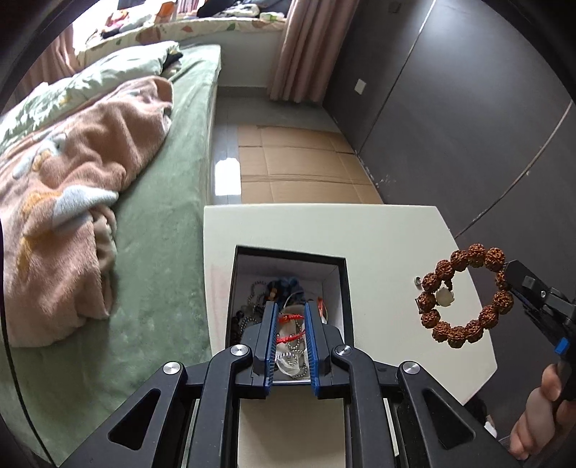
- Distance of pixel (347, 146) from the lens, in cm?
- 122.9 centimetres
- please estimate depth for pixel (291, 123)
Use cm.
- 123.3 centimetres
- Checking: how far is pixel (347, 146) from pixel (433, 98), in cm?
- 67.7 centimetres
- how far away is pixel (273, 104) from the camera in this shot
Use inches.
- 52.2 inches
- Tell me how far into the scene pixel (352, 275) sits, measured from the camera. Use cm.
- 26.8 centimetres
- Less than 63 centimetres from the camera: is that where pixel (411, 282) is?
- yes
